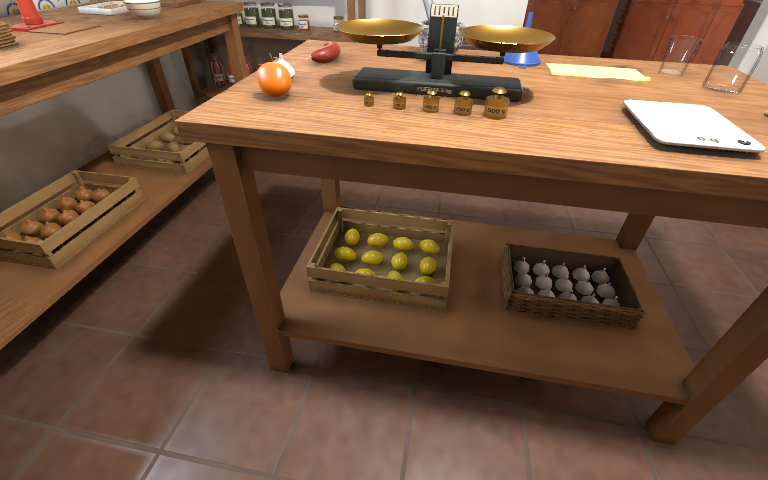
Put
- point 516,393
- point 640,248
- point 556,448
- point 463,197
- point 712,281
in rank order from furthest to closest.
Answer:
point 463,197, point 640,248, point 712,281, point 516,393, point 556,448

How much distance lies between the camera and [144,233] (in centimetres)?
184.3

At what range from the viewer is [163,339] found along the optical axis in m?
1.368

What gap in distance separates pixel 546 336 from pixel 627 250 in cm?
60.2

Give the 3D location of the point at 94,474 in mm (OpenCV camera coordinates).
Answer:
(-772, 626, 1025)

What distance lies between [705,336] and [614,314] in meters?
0.592

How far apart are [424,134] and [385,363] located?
86.7cm

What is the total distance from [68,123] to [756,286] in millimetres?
3205

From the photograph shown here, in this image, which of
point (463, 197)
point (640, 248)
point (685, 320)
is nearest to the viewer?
point (685, 320)

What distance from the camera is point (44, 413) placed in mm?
1151

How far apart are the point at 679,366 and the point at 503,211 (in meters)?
1.120

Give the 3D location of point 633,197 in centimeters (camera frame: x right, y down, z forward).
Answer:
(45.6, -7.8, 70.1)

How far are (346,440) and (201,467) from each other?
39.5 cm

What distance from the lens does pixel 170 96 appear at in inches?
92.72

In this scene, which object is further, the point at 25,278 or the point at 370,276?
the point at 25,278

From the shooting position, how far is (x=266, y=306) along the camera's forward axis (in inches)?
42.16

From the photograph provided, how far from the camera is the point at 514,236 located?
151.6 centimetres

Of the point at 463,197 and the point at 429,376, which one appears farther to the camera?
the point at 463,197

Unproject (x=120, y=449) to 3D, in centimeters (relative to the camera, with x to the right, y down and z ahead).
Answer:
(-73.8, 58.6, 107.5)

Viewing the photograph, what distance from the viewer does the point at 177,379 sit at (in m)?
1.246

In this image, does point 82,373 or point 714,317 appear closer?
point 82,373

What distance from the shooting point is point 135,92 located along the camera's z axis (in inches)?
87.24

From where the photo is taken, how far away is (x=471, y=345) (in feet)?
3.632
